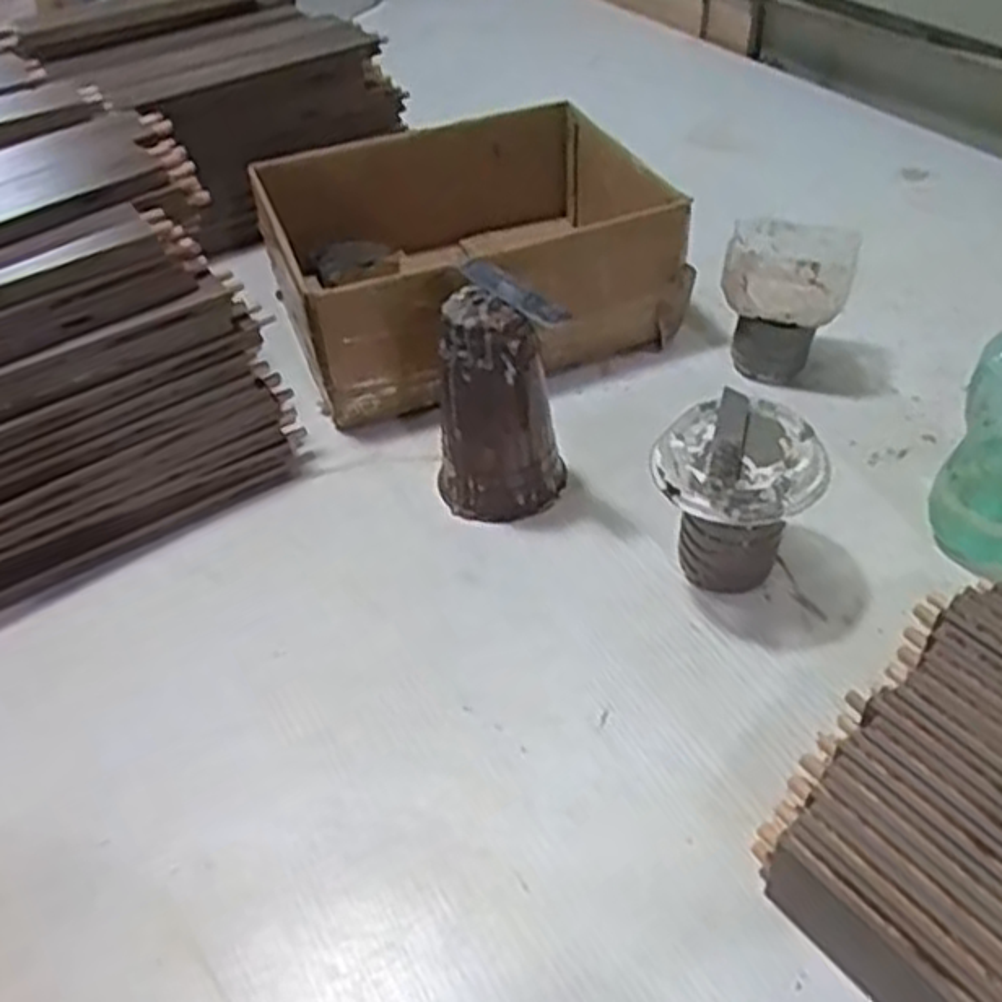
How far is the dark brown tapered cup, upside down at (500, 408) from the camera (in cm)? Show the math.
Edges: (499, 268), (497, 523)
Actual span ≈ 17.9 cm
Span in the image = √((499 - 497)² + (523 - 268)²) = 255 px
Focal length ≈ 1000 px
Depth = focal length · actual span / span in the image = 1000 · 17.9 / 255 = 70.2 cm
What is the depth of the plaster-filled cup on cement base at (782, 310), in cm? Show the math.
Edges: (786, 219), (786, 385)
Actual span ≈ 13.5 cm
Span in the image = 385 - 219 = 166 px
Depth = focal length · actual span / span in the image = 1000 · 13.5 / 166 = 81.3 cm
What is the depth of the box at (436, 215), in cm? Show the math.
Edges: (280, 300), (691, 198)
Actual span ≈ 36.8 cm
Span in the image = √((691 - 280)² + (300 - 198)²) = 423 px
Depth = focal length · actual span / span in the image = 1000 · 36.8 / 423 = 87.0 cm
